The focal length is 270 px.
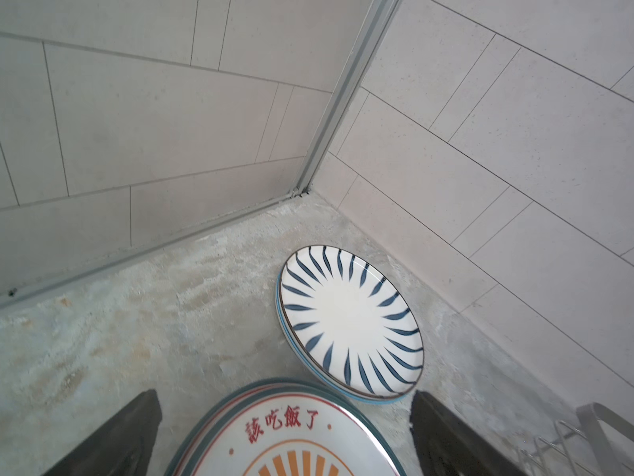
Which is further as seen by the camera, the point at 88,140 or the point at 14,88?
the point at 88,140

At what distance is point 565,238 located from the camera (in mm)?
450

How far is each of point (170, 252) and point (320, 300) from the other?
0.191 m

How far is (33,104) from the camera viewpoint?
0.178 metres

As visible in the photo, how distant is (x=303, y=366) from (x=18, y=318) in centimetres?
25.6

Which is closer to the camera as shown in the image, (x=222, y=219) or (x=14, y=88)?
(x=14, y=88)

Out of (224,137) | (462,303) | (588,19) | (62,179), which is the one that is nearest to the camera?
(62,179)

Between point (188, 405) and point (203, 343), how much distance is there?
0.053 m

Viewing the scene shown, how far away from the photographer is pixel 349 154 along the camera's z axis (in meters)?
0.566

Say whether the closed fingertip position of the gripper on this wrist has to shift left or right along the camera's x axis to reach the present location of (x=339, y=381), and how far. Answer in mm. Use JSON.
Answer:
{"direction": "right", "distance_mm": 33}

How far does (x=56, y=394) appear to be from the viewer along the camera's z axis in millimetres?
164

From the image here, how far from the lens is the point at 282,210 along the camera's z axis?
0.470 meters

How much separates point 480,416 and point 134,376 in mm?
408

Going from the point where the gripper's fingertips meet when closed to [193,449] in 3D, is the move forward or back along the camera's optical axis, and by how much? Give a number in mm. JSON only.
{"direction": "forward", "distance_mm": 65}

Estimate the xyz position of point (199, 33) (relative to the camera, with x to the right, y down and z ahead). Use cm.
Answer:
(-11.6, -18.6, 25.7)

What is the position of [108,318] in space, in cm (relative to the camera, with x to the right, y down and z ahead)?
(-18.9, 6.8, 21.4)

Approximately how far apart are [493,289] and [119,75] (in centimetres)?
60.5

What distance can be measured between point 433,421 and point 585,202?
0.492m

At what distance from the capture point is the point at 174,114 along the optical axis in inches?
11.06

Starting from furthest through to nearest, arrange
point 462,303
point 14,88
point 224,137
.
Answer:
point 462,303
point 224,137
point 14,88

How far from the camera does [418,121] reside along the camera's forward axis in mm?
496

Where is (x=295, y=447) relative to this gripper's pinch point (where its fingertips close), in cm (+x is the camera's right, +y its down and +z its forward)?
(-0.4, 9.8, 11.1)

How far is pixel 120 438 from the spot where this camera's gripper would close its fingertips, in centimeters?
4.9

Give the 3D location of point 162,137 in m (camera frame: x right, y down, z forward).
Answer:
(-0.175, -0.105, 0.283)

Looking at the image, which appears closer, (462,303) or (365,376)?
(365,376)

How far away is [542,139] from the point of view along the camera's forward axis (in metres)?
0.432

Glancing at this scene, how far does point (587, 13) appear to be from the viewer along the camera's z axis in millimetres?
385
